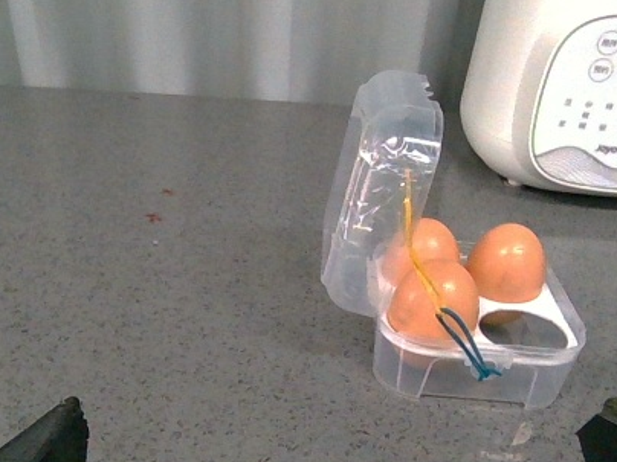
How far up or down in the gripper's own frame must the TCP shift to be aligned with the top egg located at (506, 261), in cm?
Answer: The up/down offset of the top egg located at (506, 261) from the tool axis, in the gripper frame, is 7.1 centimeters down.
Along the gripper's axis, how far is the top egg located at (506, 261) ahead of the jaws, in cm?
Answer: Only counting the approach direction, the top egg located at (506, 261) is forward of the fingertip plane by 19.9 centimeters.
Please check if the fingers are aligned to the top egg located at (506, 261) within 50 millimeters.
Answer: No
